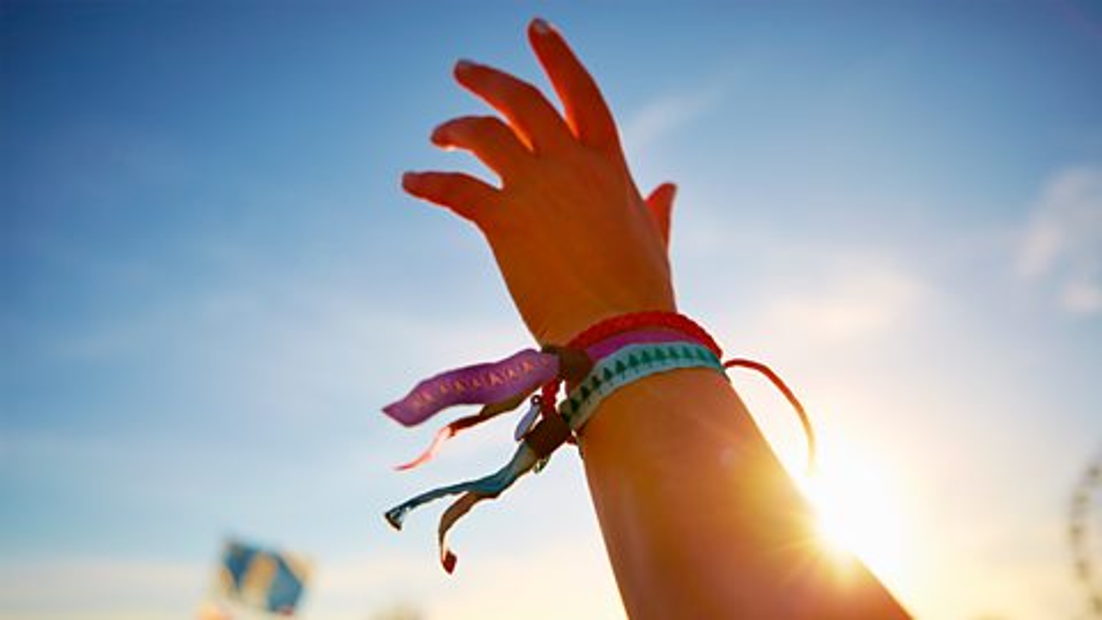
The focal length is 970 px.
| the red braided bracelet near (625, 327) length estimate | 2.5 inches |
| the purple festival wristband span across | 0.6 inches |
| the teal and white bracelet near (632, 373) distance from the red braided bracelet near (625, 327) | 1.0 inches |
